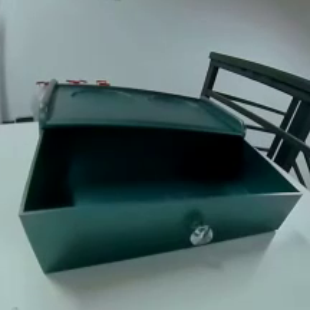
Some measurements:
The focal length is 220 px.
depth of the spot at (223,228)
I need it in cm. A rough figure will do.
~18 centimetres
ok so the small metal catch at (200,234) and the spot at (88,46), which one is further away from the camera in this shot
the spot at (88,46)
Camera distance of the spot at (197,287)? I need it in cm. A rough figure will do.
~14 centimetres
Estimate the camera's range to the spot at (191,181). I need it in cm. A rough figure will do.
~27 centimetres
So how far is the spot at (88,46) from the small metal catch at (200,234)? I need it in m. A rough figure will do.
~2.20 metres
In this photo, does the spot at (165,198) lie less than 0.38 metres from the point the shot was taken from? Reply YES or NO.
YES
